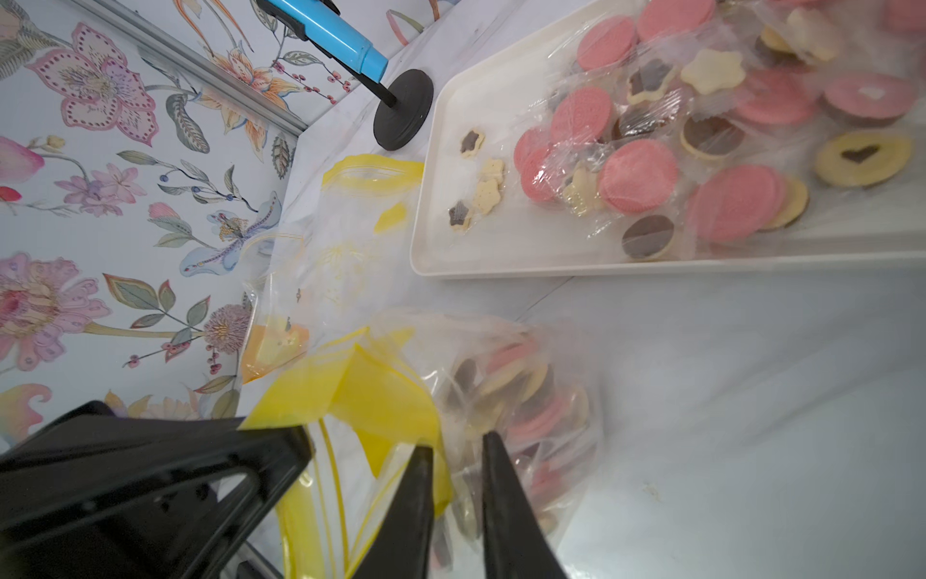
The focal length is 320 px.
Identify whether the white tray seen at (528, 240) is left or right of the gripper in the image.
Right.
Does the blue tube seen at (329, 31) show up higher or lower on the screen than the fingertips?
Higher.
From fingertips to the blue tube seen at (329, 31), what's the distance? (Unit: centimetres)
37.0 cm.
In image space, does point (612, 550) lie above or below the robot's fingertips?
Below.
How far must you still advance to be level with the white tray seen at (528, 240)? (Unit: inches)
7.9 in.
